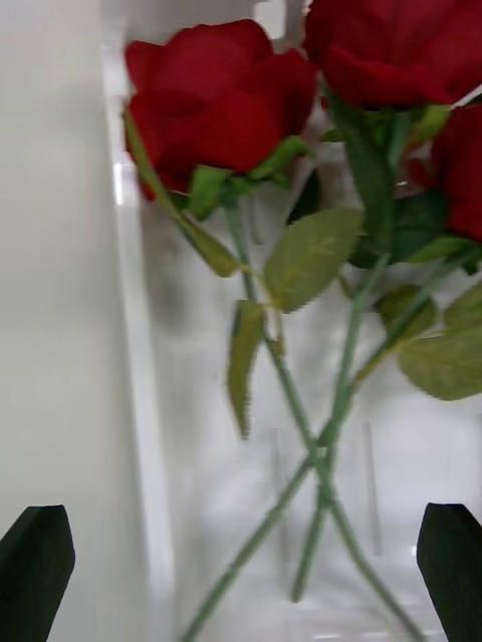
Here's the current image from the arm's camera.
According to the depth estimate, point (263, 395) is 22 cm from the camera.
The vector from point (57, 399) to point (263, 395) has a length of 12 cm.
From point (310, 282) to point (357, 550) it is 14 cm.
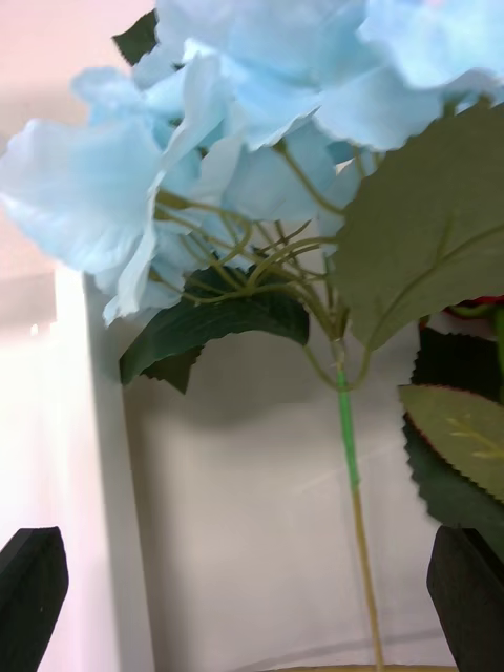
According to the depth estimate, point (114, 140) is 10 cm from the camera.
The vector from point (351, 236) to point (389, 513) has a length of 13 cm.
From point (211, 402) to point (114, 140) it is 12 cm.
